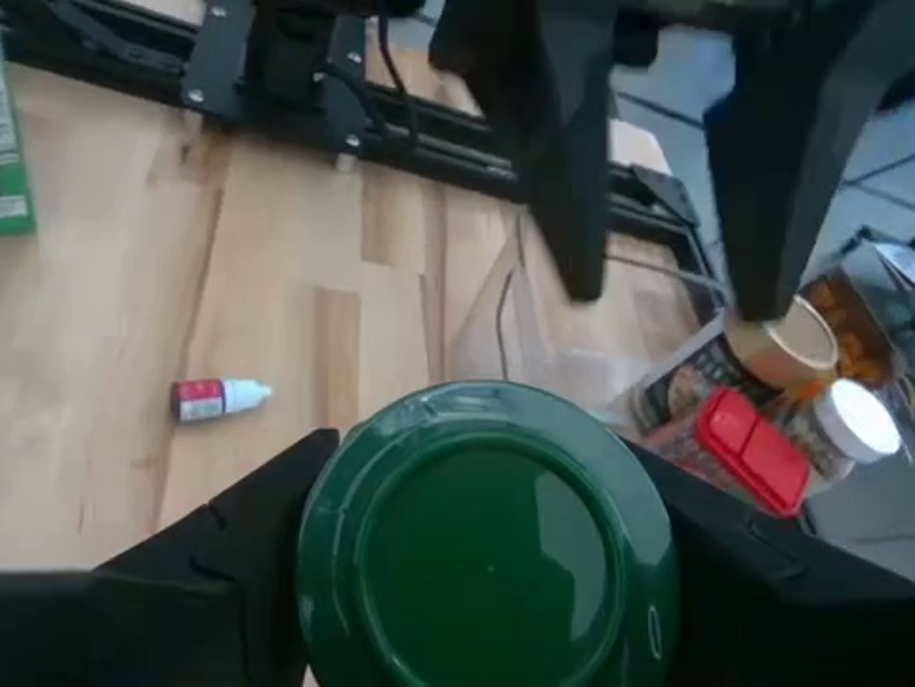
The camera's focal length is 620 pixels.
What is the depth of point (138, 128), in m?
0.399
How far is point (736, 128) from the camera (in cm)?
16.5
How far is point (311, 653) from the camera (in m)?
0.068
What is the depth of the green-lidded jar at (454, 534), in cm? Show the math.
Real size ≈ 4.4 cm
Opposite edges: (300, 534), (670, 534)
Size in pixels = 670 - 300 = 370 px
Depth = focal length × real size / size in pixels = 620 × 4.4 / 370 = 7.4 cm
